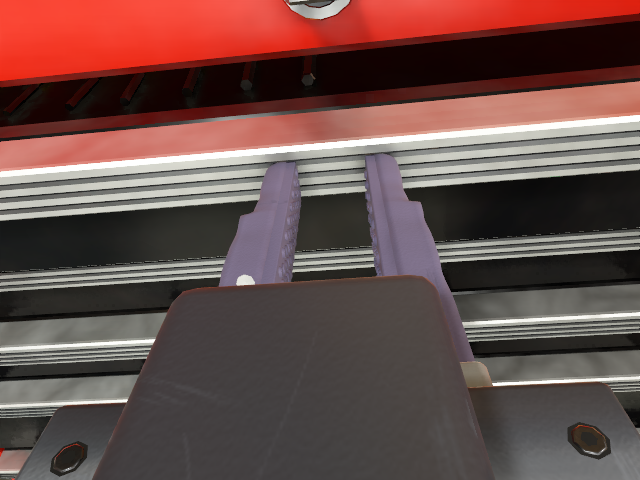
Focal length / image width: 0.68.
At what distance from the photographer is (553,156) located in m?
0.160

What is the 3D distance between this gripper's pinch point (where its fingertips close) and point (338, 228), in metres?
0.059

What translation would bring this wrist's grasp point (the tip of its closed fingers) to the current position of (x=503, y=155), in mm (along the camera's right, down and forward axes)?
(62, -8, -6)

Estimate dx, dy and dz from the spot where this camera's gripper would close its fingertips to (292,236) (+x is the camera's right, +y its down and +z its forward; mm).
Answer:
(-13, 22, -32)

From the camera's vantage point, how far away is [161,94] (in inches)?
14.63

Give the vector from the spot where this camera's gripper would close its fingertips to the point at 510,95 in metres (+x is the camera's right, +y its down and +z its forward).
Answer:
(0.068, -0.032, 0.002)

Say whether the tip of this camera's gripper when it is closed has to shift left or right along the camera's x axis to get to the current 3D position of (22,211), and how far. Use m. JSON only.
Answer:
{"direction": "left", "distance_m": 0.126}

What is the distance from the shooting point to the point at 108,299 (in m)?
0.325

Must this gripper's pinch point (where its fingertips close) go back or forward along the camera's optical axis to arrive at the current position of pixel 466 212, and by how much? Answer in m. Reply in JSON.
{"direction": "forward", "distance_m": 0.048}

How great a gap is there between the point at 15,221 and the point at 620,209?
0.298 metres

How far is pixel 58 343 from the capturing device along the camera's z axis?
32.4cm

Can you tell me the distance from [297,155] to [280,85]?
0.726 ft

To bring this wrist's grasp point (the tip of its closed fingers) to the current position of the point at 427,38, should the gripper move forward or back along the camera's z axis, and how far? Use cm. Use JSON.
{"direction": "forward", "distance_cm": 2.6}

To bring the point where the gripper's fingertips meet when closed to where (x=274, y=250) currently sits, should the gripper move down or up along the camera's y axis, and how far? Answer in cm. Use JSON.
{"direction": "down", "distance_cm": 2.6}

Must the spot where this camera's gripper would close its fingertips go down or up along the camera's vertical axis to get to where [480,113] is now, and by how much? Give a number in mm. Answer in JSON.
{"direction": "up", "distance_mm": 23}

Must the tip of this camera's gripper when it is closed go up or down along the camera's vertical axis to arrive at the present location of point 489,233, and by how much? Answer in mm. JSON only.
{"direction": "down", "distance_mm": 20}

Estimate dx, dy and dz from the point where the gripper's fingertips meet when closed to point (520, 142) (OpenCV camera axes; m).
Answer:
(0.066, -0.011, -0.011)

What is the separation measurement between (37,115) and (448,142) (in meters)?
0.358

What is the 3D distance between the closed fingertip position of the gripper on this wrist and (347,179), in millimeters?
6

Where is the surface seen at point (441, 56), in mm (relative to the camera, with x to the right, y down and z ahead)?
(101, -152, 366)
